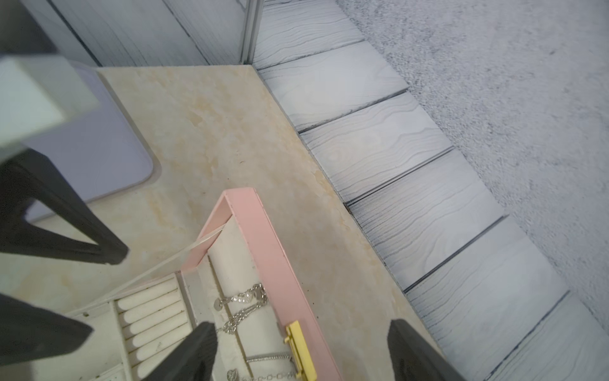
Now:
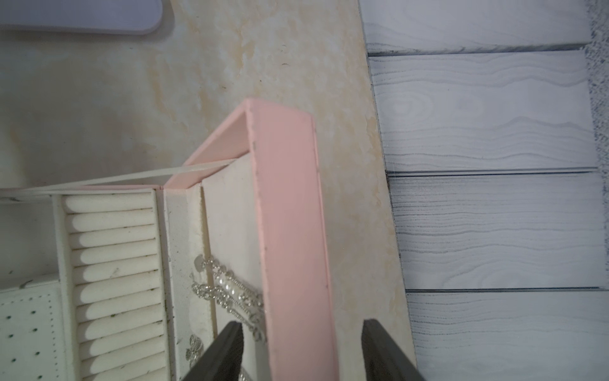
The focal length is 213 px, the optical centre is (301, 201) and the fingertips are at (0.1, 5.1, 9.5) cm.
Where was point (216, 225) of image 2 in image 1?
[223, 274]
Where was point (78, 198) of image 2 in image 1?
[125, 299]
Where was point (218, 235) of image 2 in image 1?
[226, 279]
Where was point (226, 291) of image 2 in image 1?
[240, 311]
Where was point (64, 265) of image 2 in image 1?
[124, 350]
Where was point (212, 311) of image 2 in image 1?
[238, 340]
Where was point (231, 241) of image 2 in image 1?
[236, 274]
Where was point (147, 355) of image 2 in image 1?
out of view
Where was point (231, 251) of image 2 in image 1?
[238, 282]
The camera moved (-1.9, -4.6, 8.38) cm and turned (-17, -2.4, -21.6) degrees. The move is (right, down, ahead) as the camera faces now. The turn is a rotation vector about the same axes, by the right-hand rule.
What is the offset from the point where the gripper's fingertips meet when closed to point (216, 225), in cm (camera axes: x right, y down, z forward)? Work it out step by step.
In image 1: (223, 274)
Lens distortion: small, but non-square pixels can throw off triangulation
Estimated depth ≈ 15.2 cm
Right of the camera = (x − centre x) × depth / focal length = (216 − 301) × 15.2 / 213 = -6.1 cm
Down from the camera = (y − centre y) × depth / focal length = (225 − 201) × 15.2 / 213 = 1.7 cm
Offset = (right, down, depth) − fingertips = (-6.1, 1.7, 15.2) − (0.1, 5.1, 9.5) = (-6.2, -3.4, 5.7) cm
Between the fingers? no
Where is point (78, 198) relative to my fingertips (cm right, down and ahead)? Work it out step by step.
In image 1: (125, 299)
Lens distortion: small
Corrected for the turn = (125, 299) rotated by (17, 2.4, 21.6) degrees = (136, 167)
Shift in x = 136 − 78 = 58 px
Pixels from centre = 136 − 301 = -165 px
Depth = (focal length × move right − pixels from centre × move ahead) / shift = (213 × (-1.9) − (-165) × 8.38) / 58 = (-404.7 − (-1382.7)) / 58 = 978 / 58 = 16.9 cm
Right of the camera = (x − centre x) × depth / focal length = (78 − 301) × 16.9 / 213 = -17.7 cm
Down from the camera = (y − centre y) × depth / focal length = (198 − 201) × 16.9 / 213 = -0.2 cm
Offset = (right, down, depth) − fingertips = (-17.7, -0.2, 16.9) − (0.1, 5.1, 9.5) = (-17.8, -5.3, 7.4) cm
Between the fingers? no
